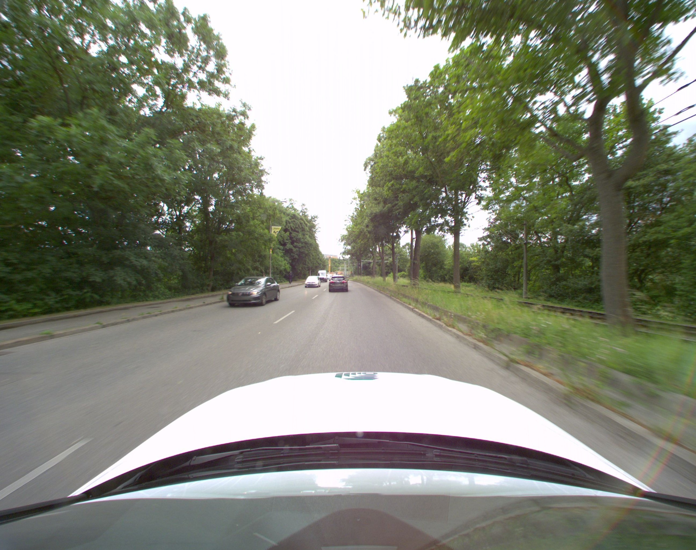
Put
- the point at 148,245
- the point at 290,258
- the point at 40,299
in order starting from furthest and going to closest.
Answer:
the point at 290,258 → the point at 148,245 → the point at 40,299

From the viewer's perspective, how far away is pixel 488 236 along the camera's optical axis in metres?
32.5

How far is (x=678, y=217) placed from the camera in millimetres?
14442

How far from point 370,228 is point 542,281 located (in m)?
17.6

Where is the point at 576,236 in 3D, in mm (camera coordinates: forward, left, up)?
(19586, -16783, 2712)

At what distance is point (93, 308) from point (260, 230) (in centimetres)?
1536

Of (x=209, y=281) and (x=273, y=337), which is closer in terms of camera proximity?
(x=273, y=337)

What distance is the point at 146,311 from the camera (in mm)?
9987

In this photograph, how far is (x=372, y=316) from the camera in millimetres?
9535

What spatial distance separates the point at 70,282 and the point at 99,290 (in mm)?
999

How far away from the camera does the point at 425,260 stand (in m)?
54.5

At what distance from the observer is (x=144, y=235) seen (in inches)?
585

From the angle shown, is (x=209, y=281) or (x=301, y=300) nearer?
(x=301, y=300)

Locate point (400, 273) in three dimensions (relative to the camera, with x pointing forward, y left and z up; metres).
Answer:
(76.54, -13.99, 0.10)

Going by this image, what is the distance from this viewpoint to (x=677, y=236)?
1363 cm

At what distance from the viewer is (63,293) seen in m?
10.4

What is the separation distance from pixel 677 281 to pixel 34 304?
28.6 m

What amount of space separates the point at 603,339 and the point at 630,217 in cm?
1953

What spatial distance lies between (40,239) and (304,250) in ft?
134

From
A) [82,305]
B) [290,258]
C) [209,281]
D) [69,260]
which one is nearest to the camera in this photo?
[69,260]

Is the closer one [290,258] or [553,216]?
[553,216]

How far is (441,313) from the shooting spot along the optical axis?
26.3 feet

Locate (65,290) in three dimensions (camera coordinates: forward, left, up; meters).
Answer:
(10.17, 11.22, -0.66)
